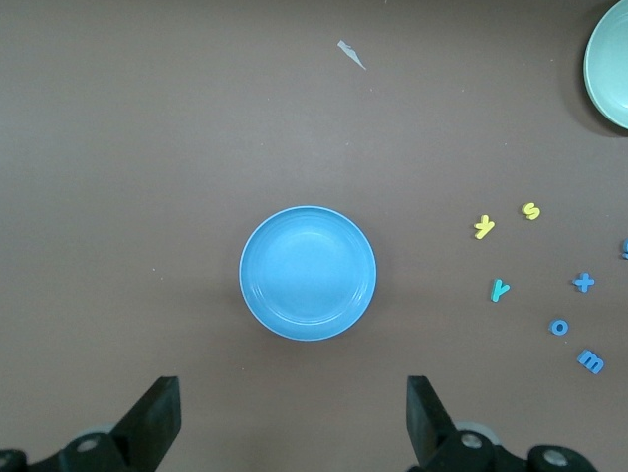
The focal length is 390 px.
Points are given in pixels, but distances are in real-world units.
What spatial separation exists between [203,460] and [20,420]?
28.6 centimetres

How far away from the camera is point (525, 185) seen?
574 millimetres

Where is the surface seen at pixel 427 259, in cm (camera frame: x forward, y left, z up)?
(58.1, -17.2, -3.5)

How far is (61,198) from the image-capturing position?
56.7 cm

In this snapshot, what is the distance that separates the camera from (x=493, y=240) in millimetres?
580

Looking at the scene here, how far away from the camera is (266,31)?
0.55 m

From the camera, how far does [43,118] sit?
1.829ft

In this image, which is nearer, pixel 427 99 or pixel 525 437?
pixel 427 99

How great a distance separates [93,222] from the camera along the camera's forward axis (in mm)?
571

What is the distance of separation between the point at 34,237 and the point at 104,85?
24.7cm

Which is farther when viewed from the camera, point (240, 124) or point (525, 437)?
point (525, 437)

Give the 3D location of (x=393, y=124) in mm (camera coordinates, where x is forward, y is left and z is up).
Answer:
(565, -117, 163)

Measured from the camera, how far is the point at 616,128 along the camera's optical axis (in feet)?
1.87

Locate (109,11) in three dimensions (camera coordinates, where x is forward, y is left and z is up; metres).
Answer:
(0.547, 0.289, 0.318)

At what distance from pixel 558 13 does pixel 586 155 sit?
21.1 cm

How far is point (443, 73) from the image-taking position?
0.56 m

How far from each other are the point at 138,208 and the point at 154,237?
0.05m

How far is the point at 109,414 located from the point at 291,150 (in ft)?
1.61

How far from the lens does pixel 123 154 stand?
0.56 m

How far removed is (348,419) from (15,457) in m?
0.57
